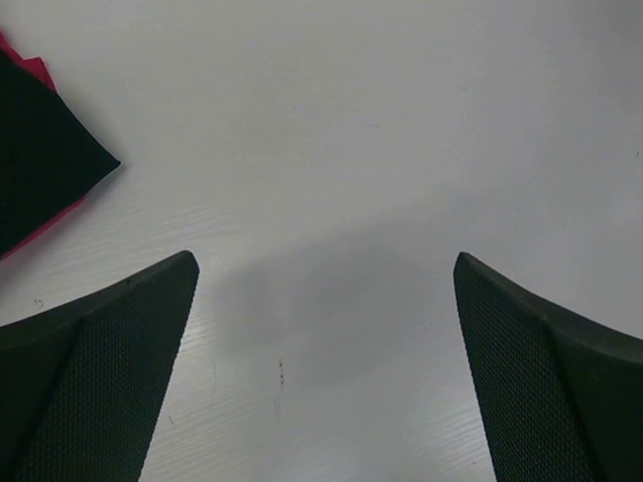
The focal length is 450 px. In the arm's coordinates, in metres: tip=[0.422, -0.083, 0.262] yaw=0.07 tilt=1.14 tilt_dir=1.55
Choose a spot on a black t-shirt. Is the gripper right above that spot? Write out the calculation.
Black t-shirt: at (18, 148)
Spot straight below the gripper: (275, 298)
Error right in the image ≈ -0.190 m
Error up in the image ≈ 0.098 m
Image right, in the arm's axes = (cos(yaw), sin(yaw)) = (cos(0.07), sin(0.07)) = (0.998, 0.070)
Image up, in the arm's axes = (-sin(yaw), cos(yaw)) = (-0.070, 0.998)
Move = error right * image right + error up * image up = -0.190 * (0.998, 0.070) + 0.098 * (-0.070, 0.998) = (-0.196, 0.085) m
Goal = tip + move = (0.422, -0.083) + (-0.196, 0.085) = (0.226, 0.002) m
Length of the move = sqrt((-0.196)^2 + 0.085^2) = 0.214 m
Lined up (within 0.02 m)? 0.214 >= 0.02, so no
